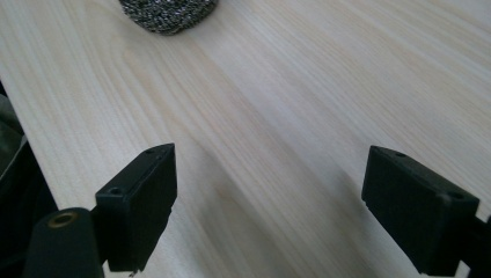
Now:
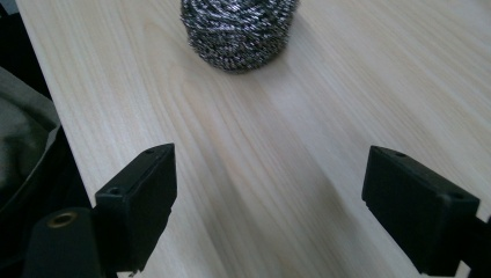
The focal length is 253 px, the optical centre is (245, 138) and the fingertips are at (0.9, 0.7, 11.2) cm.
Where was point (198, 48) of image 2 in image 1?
[129, 12]
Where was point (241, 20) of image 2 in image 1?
out of view
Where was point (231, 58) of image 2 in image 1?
[159, 16]
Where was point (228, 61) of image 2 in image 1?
[158, 20]
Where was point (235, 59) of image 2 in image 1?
[163, 16]
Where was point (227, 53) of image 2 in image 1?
[153, 11]
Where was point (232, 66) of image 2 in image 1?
[165, 26]
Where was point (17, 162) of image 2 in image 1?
out of view
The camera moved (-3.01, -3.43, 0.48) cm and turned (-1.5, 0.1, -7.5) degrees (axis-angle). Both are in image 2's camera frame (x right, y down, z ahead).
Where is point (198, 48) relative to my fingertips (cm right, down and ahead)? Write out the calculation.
In image 1: (129, 12)
Lens distortion: small
Without the rotation = (129, 12) rotated by (1.5, -0.1, 7.5) degrees = (145, -11)
Parallax in y = -11 − 48 = -59 px
Pixels from centre = -11 − 138 = -149 px
Depth = (focal length × move down − pixels from centre × move ahead) / parallax = (253 × (-3.43) − (-149) × 0.48) / (-59) = (-867.79 − (-71.52)) / (-59) = -796.27 / (-59) = 13.5 cm
Right of the camera = (x − centre x) × depth / focal length = (198 − 245) × 13.5 / 253 = -2.5 cm
Down from the camera = (y − centre y) × depth / focal length = (48 − 138) × 13.5 / 253 = -4.8 cm
From the fingertips = (right, down, depth) − fingertips = (-2.5, -4.8, 13.5) − (0.9, 0.7, 11.2) = (-3.4, -5.5, 2.3) cm
Between the fingers? no
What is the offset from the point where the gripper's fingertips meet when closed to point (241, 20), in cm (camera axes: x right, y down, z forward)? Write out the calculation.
In image 1: out of view, so can't triangulate
Depth by eye ≈ 11.1 cm
Right of the camera = (x − centre x) × depth / focal length = (241 − 245) × 11.1 / 253 = -0.2 cm
Down from the camera = (y − centre y) × depth / focal length = (20 − 138) × 11.1 / 253 = -5.2 cm
From the fingertips = (right, down, depth) − fingertips = (-0.2, -5.2, 11.1) − (0.9, 0.7, 11.2) = (-1.1, -5.9, -0.1) cm
Between the fingers? no
